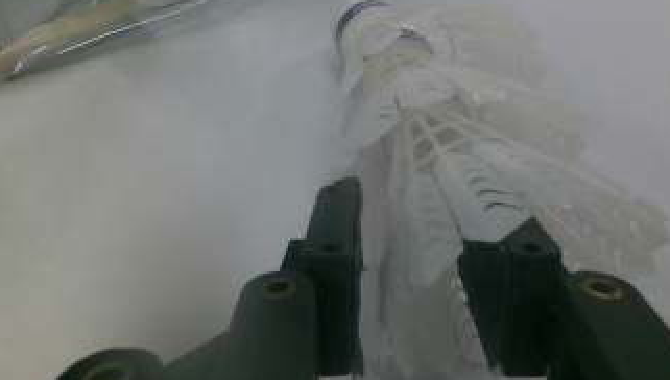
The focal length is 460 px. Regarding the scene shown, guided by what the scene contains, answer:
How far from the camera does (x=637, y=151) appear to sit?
0.144 metres

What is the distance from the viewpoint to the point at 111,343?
5.03 inches

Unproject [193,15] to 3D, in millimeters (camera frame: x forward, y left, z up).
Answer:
(207, 63, 78)

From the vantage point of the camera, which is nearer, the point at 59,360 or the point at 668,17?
the point at 59,360

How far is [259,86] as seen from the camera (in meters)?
0.178

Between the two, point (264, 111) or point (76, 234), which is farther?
point (264, 111)

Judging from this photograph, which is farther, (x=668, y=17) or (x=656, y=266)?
(x=668, y=17)

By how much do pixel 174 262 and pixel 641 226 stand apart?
0.134m

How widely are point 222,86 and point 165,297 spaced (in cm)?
8.5

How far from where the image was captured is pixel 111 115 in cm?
17.8

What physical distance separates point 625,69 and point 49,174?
0.702 feet

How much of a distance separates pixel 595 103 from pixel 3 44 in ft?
0.776

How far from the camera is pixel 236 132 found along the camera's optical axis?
166mm

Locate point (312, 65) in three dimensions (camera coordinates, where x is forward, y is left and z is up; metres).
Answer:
(0.182, 0.009, 0.050)

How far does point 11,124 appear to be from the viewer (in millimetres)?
180

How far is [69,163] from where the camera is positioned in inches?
6.53

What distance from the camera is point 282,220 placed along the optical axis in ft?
0.473

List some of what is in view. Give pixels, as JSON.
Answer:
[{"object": "feathered shuttlecock", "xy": [451, 147]}]
